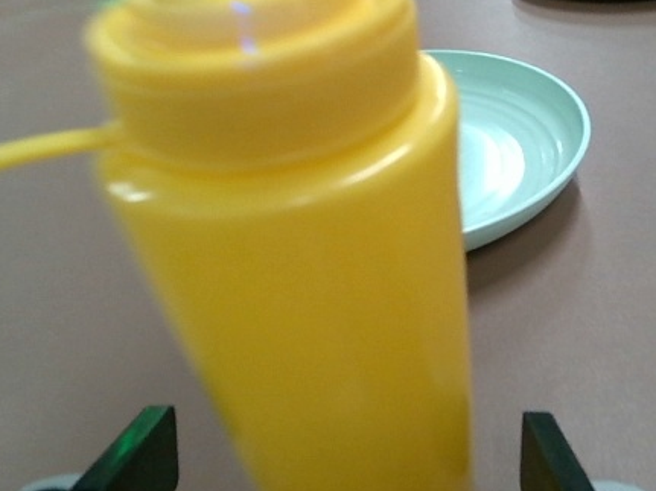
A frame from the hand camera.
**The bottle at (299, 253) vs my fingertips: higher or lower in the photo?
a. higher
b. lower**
a

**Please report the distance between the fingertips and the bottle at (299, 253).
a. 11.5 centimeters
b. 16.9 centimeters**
a

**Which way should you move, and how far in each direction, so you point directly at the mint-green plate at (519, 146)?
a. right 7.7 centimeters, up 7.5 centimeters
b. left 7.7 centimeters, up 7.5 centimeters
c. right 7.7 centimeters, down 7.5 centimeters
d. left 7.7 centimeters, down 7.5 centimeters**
a

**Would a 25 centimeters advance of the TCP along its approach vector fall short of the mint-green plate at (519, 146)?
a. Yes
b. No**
b

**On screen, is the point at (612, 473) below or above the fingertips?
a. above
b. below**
b

